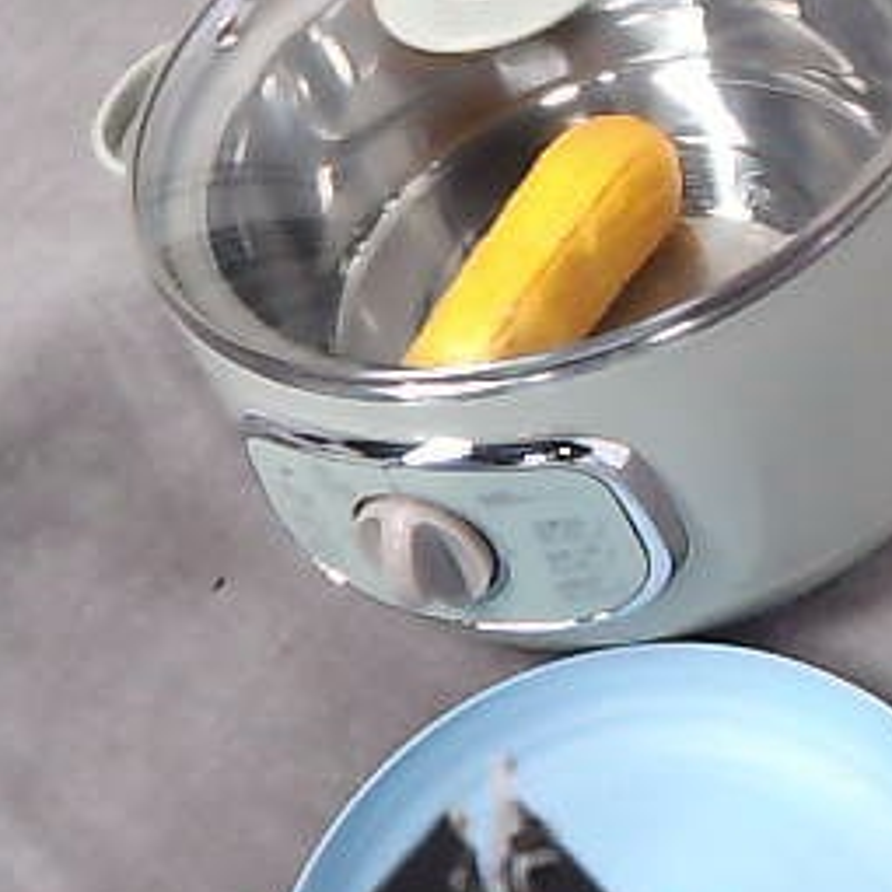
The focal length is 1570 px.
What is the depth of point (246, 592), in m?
0.531
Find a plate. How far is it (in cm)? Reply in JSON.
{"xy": [778, 827], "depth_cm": 41.7}
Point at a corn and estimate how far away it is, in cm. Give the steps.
Position in the image: (589, 208)
Edges: (499, 221), (611, 304)
Size in the image = sqrt((611 - 499)^2 + (304 - 221)^2) = 139 px
Actual size ≈ 4.2 cm
Distance from the camera = focal length * actual size / size in the image = 1570 * 4.2 / 139 = 47.4 cm
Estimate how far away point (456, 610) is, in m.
0.427
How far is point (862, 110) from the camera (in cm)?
48.0
